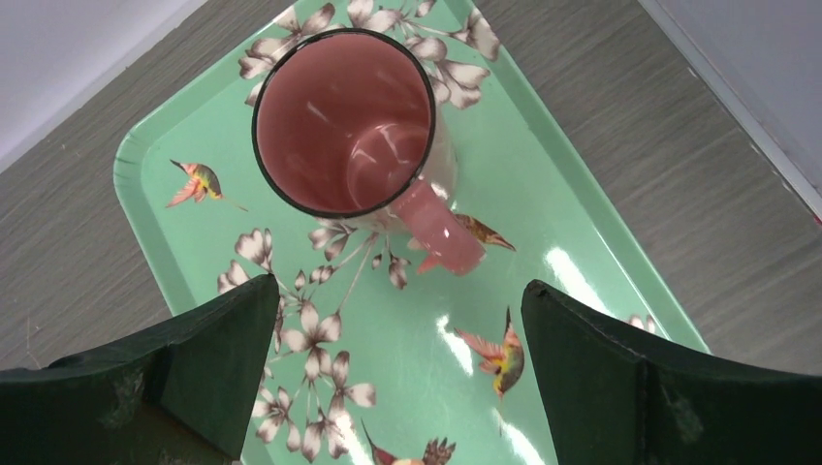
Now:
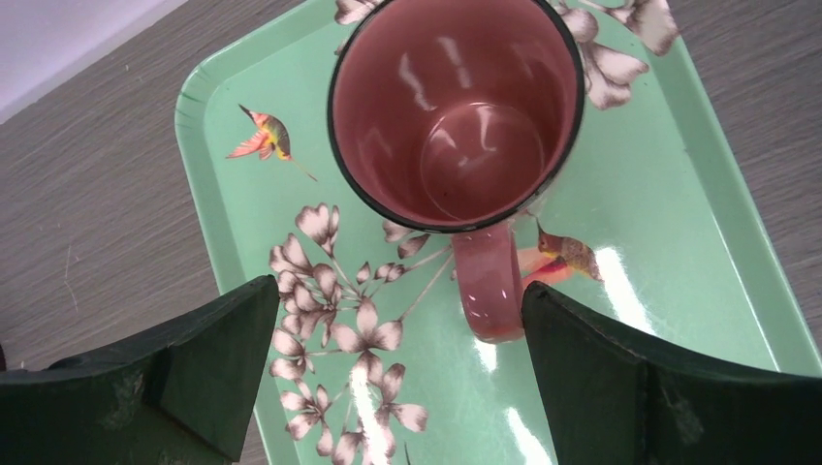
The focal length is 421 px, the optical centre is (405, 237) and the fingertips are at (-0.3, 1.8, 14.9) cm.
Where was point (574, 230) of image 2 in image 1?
[463, 208]
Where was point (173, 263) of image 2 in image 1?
[131, 311]
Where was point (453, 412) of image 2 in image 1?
[396, 381]
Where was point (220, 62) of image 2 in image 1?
[148, 127]
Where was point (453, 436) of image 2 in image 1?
[400, 402]
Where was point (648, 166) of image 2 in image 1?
[506, 145]
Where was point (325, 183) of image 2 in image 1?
[255, 211]
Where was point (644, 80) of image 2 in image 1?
[488, 82]
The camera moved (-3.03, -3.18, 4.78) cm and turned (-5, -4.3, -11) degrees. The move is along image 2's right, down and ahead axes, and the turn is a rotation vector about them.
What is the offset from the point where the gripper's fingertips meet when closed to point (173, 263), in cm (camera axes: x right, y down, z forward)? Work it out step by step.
In image 1: (131, 311)
Lens distortion: small
Corrected for the turn = (131, 311) rotated by (5, 4.3, 11) degrees = (170, 224)
Parallax in y = 224 - 263 = -39 px
Pixels from centre = 224 - 237 = -13 px
Depth = (focal length * move down - pixels from centre * move ahead) / parallax = (421 * (-3.18) - (-13) * 4.78) / (-39) = (-1338.78 - (-62.14)) / (-39) = -1276.64 / (-39) = 32.7 cm
Right of the camera = (x - centre x) * depth / focal length = (173 - 405) * 32.7 / 421 = -18.0 cm
Down from the camera = (y - centre y) * depth / focal length = (263 - 237) * 32.7 / 421 = 2.0 cm
Offset = (right, down, depth) - fingertips = (-18.0, 2.0, 32.7) - (-0.3, 1.8, 14.9) = (-17.7, 0.2, 17.8) cm
Between the fingers? no
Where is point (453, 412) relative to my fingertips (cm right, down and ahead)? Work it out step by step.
In image 1: (396, 381)
Lens distortion: small
Corrected for the turn = (396, 381) rotated by (5, 4.3, 11) degrees = (404, 340)
Parallax in y = 340 - 412 = -72 px
Pixels from centre = 340 - 237 = 103 px
Depth = (focal length * move down - pixels from centre * move ahead) / parallax = (421 * (-3.18) - 103 * 4.78) / (-72) = (-1338.78 - 492.34) / (-72) = -1831.12 / (-72) = 25.4 cm
Right of the camera = (x - centre x) * depth / focal length = (453 - 405) * 25.4 / 421 = 2.9 cm
Down from the camera = (y - centre y) * depth / focal length = (412 - 237) * 25.4 / 421 = 10.6 cm
Offset = (right, down, depth) - fingertips = (2.9, 10.6, 25.4) - (-0.3, 1.8, 14.9) = (3.2, 8.8, 10.5) cm
Between the fingers? no
